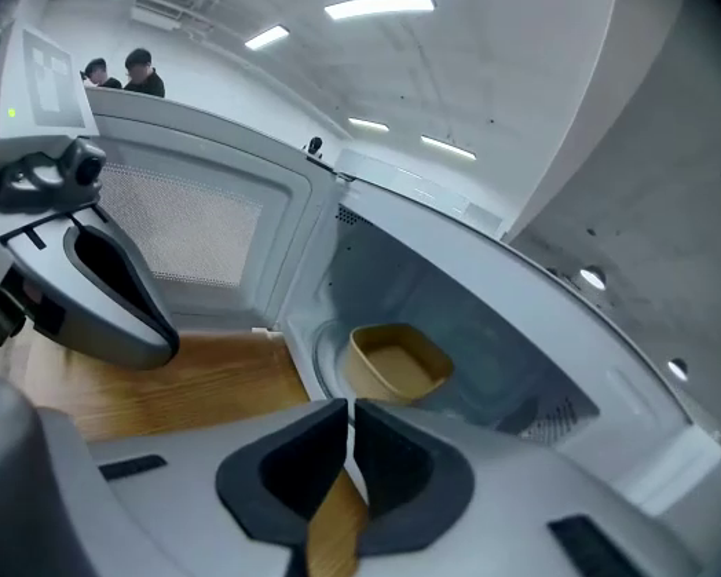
Compute the norm of the vector from the spot at <303, 182> to the spot at <246, 277>. In cm, please. Round it. -> Roughly 13 cm.
Estimate the real-world distance between the spot at <365, 287> and the spot at <253, 171>. In cm, please. Round it. -> I get 25 cm.
Please tell me the depth of the spot at <296, 335> as seen from the camera. In cm, please. Round it. -> About 26 cm from the camera.
Is it the case that the spot at <253, 171> lies farther from the camera than the spot at <303, 182>? -> nope
